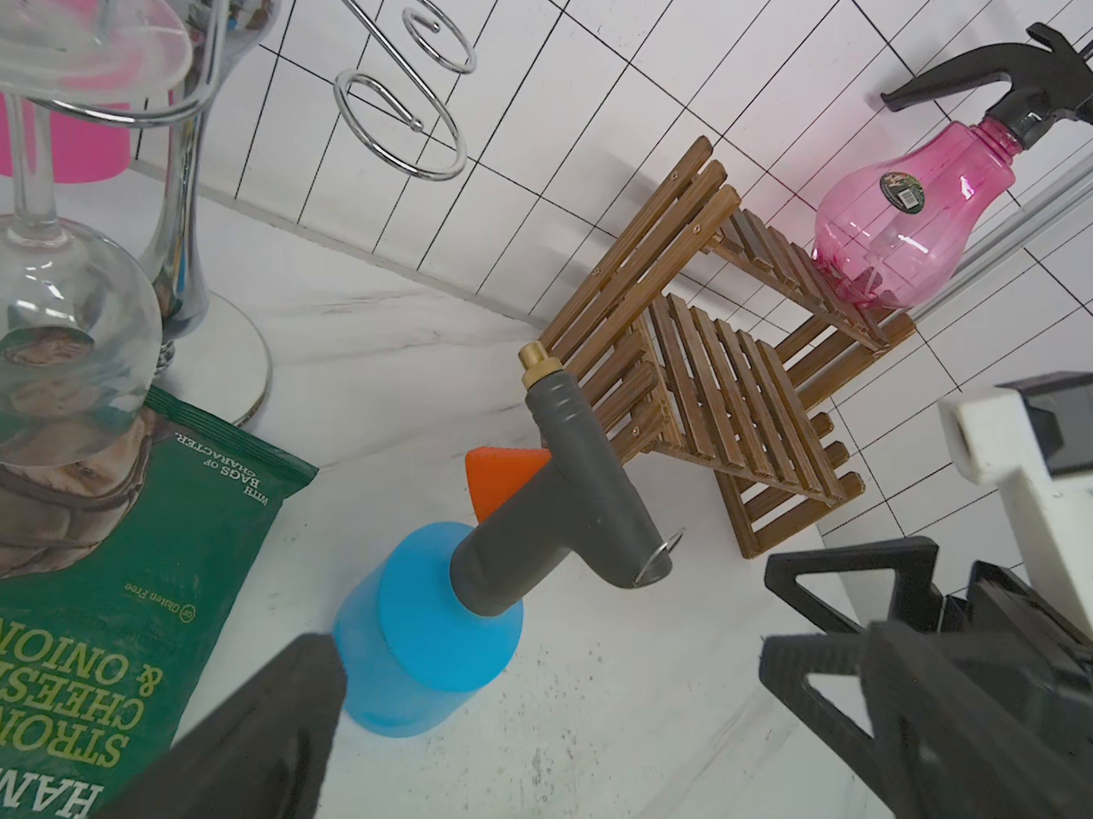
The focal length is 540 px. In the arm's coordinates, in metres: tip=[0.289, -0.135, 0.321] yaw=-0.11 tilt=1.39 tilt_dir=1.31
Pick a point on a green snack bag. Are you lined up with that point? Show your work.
Green snack bag: at (6, 608)
Spot straight below the gripper: below the image
Error right in the image ≈ -0.118 m
Error up in the image ≈ 0.067 m
Image right, in the arm's axes = (cos(yaw), sin(yaw)) = (cos(-0.11), sin(-0.11)) = (0.994, -0.110)
Image up, in the arm's axes = (-sin(yaw), cos(yaw)) = (0.110, 0.994)
Move = error right * image right + error up * image up = -0.118 * (0.994, -0.110) + 0.067 * (0.110, 0.994) = (-0.110, 0.080) m
Target = tip + move = (0.289, -0.135) + (-0.110, 0.080) = (0.179, -0.055) m
Distance to move = sqrt((-0.110)^2 + 0.080^2) = 0.136 m
Lined up (within 0.02 m)? 0.136 >= 0.02, so no
